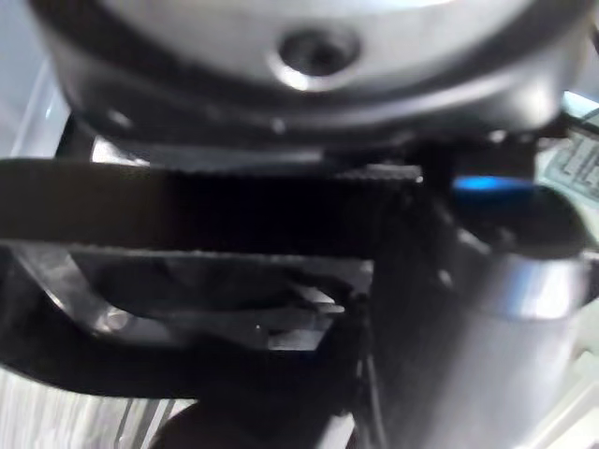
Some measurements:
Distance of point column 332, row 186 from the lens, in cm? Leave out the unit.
9.0

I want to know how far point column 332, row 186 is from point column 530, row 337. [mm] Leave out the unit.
63

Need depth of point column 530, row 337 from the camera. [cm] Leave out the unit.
4.5

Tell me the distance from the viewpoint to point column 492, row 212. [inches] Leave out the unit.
1.8

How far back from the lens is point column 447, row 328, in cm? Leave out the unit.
5.0

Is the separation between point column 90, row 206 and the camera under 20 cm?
yes

